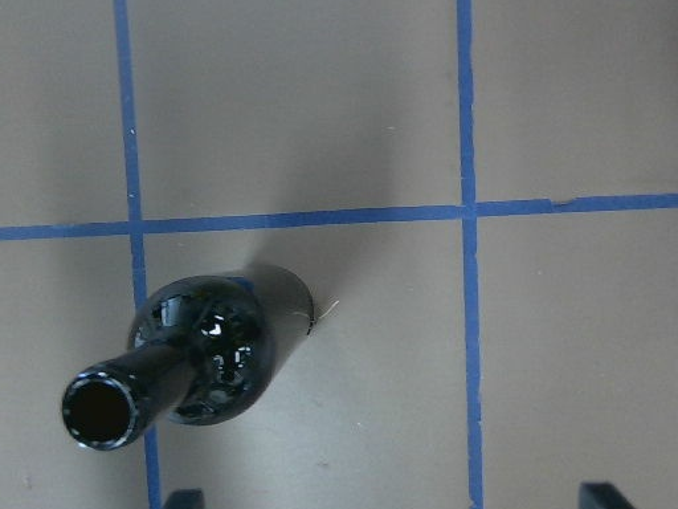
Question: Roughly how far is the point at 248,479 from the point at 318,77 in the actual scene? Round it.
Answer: 30 cm

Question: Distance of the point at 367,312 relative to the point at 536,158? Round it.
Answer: 16 cm

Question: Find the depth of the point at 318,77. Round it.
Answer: 43 cm

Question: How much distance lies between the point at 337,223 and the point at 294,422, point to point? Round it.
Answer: 15 cm

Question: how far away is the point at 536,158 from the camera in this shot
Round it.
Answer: 41 cm

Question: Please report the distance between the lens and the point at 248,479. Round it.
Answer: 45 cm

